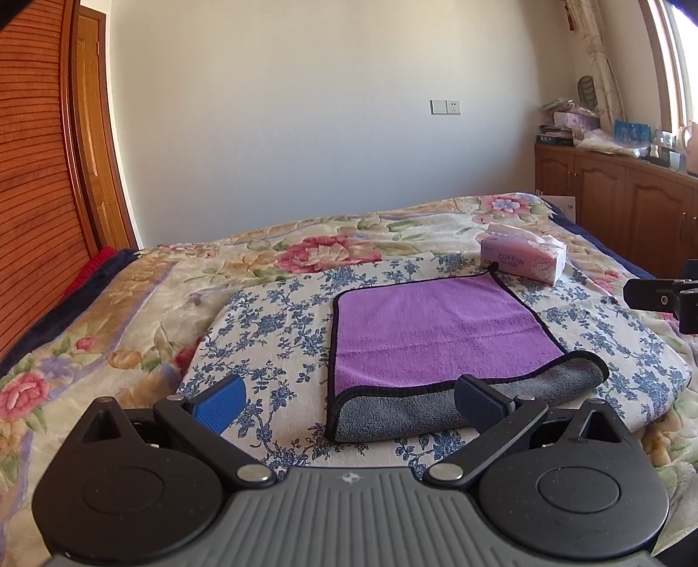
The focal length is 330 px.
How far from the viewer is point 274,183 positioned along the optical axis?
66.72 inches

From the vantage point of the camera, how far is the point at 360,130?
1590 mm

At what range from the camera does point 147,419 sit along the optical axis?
0.267 feet

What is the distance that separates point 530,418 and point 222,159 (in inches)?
74.92

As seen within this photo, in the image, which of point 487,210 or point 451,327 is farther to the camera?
point 487,210

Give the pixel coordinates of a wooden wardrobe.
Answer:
(34,209)

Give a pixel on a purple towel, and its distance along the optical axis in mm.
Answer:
(436,331), 422 mm

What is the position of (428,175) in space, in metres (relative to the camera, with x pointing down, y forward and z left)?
(-0.718, 1.724, -0.430)

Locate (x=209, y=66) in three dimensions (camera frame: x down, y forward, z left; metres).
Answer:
(-1.311, 1.326, 0.801)

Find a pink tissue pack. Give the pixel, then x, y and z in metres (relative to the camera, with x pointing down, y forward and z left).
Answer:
(523, 257), at (-0.079, 0.525, -0.308)

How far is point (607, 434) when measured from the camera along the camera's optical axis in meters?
0.069

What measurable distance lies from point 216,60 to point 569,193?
2.086m

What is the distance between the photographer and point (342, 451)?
0.897 feet

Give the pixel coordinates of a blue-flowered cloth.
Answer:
[271, 322]

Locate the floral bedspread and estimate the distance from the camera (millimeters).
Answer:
(109, 322), 549 millimeters

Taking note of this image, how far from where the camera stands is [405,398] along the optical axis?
298 mm

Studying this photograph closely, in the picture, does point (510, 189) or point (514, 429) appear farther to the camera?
point (510, 189)

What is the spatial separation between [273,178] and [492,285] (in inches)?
58.93

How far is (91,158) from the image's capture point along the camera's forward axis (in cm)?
121.6

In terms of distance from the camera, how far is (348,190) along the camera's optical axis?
1.743 meters

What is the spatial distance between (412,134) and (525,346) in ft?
5.210

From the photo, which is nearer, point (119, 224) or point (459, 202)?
point (459, 202)
